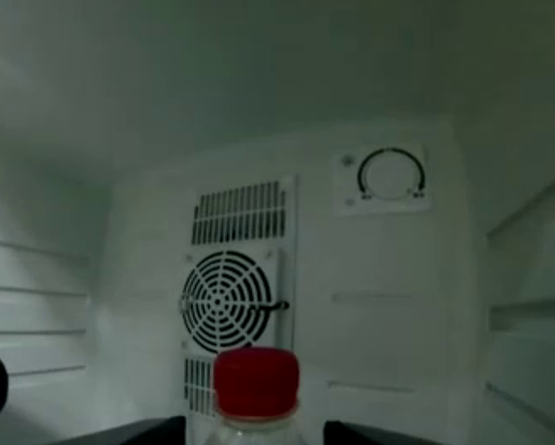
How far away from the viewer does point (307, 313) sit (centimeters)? 19.0 centimeters.
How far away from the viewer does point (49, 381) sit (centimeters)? 18.2 centimeters.
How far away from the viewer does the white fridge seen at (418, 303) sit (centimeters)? 17.0 centimeters.
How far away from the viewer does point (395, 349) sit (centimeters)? 16.4 centimeters.
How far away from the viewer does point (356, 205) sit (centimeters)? 20.3 centimeters.
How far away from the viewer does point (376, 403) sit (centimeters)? 15.5 centimeters.
